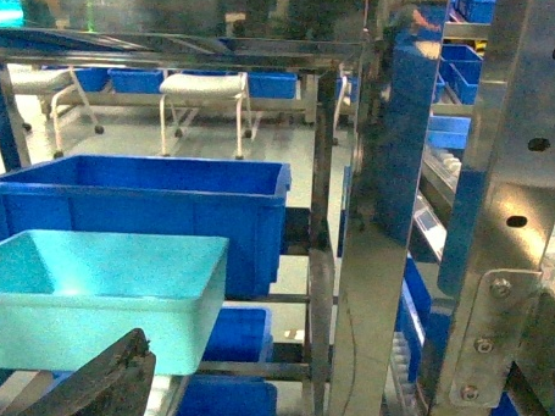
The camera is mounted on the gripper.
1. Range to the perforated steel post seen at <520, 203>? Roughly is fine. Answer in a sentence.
The perforated steel post seen at <520, 203> lies at roughly 29 centimetres from the camera.
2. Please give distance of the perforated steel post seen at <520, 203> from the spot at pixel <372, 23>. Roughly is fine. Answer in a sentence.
The distance of the perforated steel post seen at <520, 203> from the spot at pixel <372, 23> is about 14 centimetres.
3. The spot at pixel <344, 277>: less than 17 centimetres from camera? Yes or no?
No.
